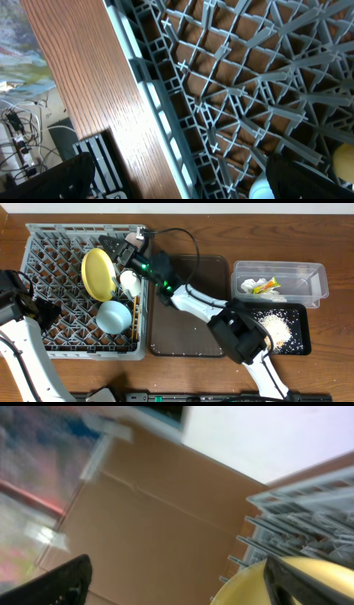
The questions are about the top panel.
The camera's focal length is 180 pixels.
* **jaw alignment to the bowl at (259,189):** Right 11.0 centimeters and down 14.1 centimeters.
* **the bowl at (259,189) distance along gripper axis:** 9.1 centimeters.
